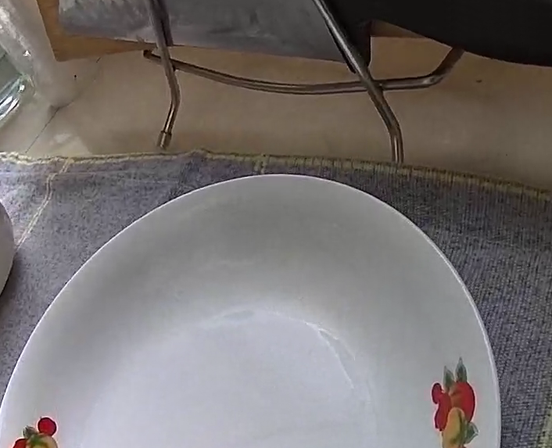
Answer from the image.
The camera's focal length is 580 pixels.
[request] From where this photo was taken, how far away is the surface at (191, 309) in millimeters?
[reply] ~219 mm
[request] From where this photo was taken, how far away is the surface at (213, 98) in millimeters?
[reply] ~321 mm
[request] From where this photo was taken, how far away is the surface at (259, 378) in millimeters?
[reply] ~192 mm
[request] From where this photo was taken, how far away is the surface at (27, 95) in millimeters?
[reply] ~466 mm
[request] From where this photo was taken, how far away is the surface at (80, 85) in millimeters?
[reply] ~411 mm
[request] From where this photo was taken, how far away is the surface at (543, 347) in millimeters?
[reply] ~163 mm
[request] How far is the surface at (475, 323) from me, looking through this camera in millimeters?
[reply] ~143 mm
[request] How far are the surface at (80, 85) and the surface at (543, 347) from each other in millimeters?
[reply] ~366 mm
